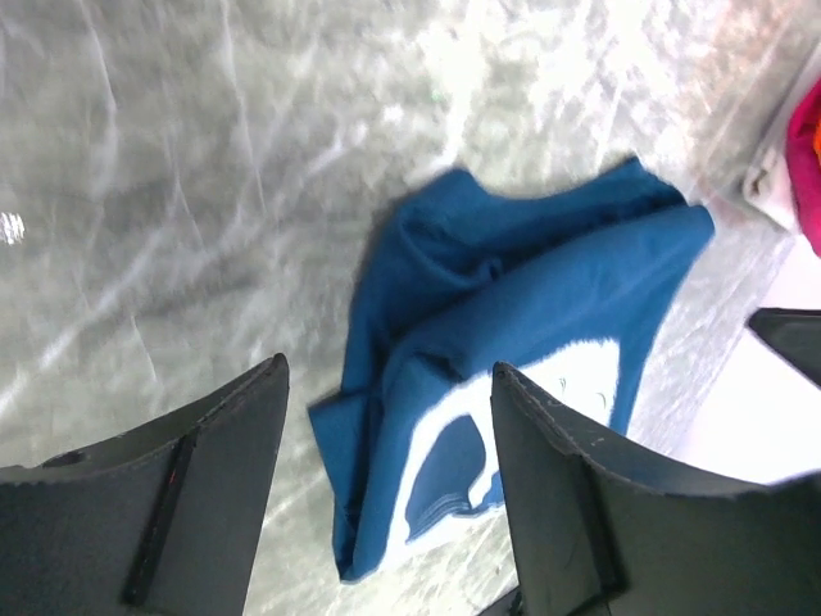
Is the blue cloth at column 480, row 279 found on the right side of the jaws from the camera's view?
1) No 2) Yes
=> 2) Yes
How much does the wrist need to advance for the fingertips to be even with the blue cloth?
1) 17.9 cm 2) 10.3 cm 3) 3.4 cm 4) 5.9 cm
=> 4) 5.9 cm
